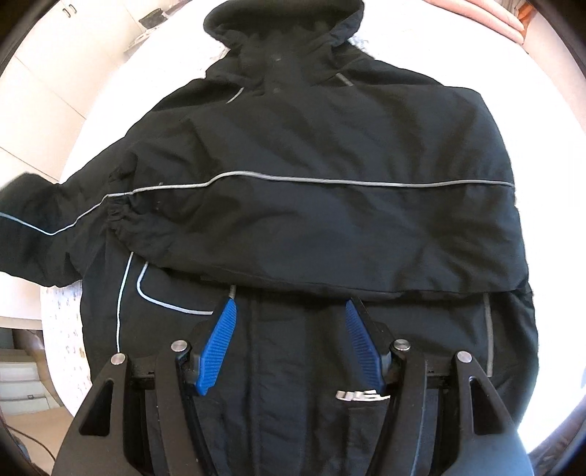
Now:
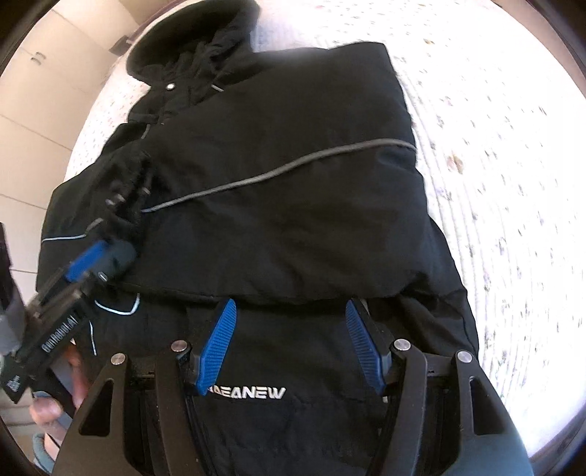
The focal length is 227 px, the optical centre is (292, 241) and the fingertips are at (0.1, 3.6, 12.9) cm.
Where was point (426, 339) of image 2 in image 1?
[521, 326]
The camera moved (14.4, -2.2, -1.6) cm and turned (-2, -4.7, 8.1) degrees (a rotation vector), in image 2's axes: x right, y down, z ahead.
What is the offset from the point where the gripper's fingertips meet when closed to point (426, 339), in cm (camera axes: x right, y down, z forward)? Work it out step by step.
Match in image 1: (521, 326)
Lens distortion: too large to triangulate
Estimated depth ≈ 12.5 cm
Right of the camera ≈ 9.2 cm
Down from the camera ≈ 6.7 cm
Offset = (right, down, depth) − fingertips = (9.2, 6.7, 12.5) − (0.1, 3.6, 12.9) = (9.1, 3.1, -0.4) cm
Between the fingers? no
